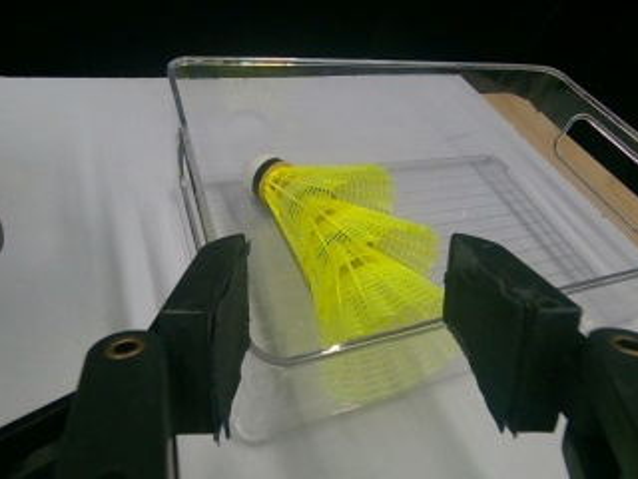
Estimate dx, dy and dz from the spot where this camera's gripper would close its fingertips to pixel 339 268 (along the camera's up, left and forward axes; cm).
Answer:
(-0.3, -0.2, 6.5)

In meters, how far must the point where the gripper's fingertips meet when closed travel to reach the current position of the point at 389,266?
0.069

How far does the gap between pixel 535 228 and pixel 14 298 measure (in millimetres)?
310

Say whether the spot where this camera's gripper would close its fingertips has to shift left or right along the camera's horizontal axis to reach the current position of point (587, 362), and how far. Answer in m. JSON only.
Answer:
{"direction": "right", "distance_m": 0.034}

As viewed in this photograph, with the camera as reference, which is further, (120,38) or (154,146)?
(120,38)

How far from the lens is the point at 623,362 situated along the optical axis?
0.202 ft

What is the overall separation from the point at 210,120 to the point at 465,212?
0.179m

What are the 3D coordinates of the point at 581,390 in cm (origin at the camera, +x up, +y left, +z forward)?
(-2.3, -4.0, 6.7)

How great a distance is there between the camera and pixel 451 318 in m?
0.098

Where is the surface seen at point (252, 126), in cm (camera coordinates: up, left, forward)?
(6.3, 3.8, 24.3)

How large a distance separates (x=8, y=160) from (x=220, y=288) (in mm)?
228

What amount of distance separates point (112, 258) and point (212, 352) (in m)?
0.166

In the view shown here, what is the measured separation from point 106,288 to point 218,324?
0.154 metres

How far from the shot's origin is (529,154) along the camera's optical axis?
0.371 meters

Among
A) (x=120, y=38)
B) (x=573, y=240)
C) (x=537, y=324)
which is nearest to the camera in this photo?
(x=537, y=324)

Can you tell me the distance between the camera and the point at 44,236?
209 millimetres

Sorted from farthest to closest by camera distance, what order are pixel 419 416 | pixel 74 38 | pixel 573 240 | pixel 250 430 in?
pixel 74 38
pixel 573 240
pixel 419 416
pixel 250 430

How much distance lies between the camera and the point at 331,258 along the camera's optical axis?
0.181m

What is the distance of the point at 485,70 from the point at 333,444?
0.237m

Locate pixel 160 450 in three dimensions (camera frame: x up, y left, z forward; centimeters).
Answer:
(-2.3, 1.7, 4.7)

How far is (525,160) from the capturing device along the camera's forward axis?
1.194 feet

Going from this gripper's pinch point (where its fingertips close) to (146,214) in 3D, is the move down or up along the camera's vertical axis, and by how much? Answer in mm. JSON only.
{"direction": "up", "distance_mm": 22}

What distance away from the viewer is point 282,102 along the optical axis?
0.237 metres

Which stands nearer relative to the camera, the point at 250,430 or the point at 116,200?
the point at 250,430

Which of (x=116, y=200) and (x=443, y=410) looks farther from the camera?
(x=116, y=200)

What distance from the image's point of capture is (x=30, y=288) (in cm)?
19.0

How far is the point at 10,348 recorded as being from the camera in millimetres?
172
